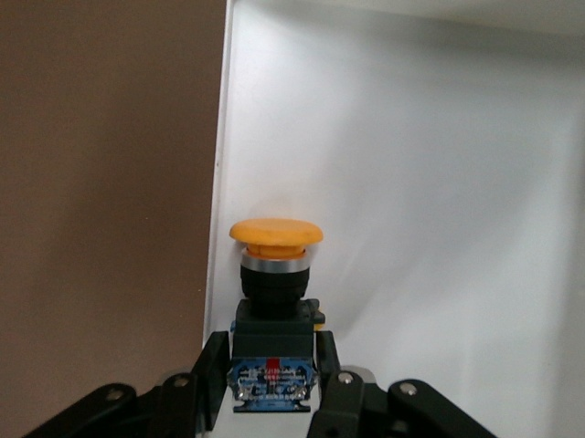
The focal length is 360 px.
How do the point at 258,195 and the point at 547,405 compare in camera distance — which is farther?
the point at 547,405

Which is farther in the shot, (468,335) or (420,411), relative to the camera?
(468,335)

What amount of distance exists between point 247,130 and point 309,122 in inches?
1.22

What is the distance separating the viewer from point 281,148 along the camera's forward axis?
0.576 ft

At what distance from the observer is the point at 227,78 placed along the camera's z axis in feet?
0.560

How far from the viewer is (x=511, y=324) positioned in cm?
19.2

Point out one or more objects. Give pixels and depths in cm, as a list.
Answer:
- orange cap [275,232]: 14.8 cm
- button [274,315]: 15.1 cm

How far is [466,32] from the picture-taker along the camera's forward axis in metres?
0.172

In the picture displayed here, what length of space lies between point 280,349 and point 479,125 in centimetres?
14.6

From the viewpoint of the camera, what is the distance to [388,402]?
10.9 centimetres

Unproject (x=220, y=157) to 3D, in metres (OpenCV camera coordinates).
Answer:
(-0.037, -0.031, 0.176)

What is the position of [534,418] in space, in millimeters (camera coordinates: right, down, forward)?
(136, 113, 200)

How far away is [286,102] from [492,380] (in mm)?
187

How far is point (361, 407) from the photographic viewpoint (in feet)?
0.332

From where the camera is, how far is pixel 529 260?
188mm

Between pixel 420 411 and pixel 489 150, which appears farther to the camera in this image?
pixel 489 150

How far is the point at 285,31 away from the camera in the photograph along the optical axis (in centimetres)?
16.8

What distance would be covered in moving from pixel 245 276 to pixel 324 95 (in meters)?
0.094
